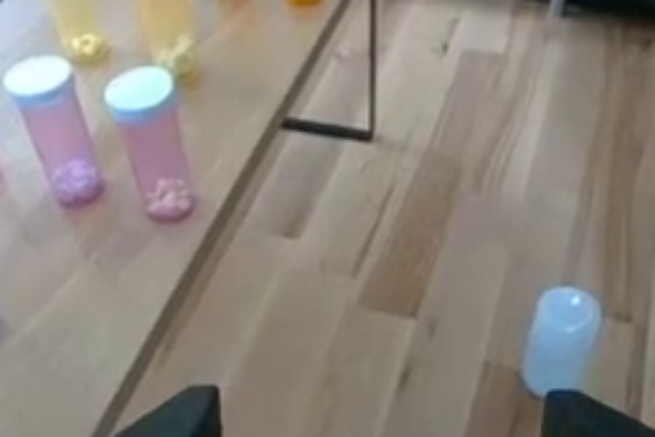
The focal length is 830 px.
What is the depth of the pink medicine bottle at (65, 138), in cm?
34.2
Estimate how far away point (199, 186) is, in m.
0.365
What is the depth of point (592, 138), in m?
0.595
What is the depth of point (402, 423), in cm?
44.8
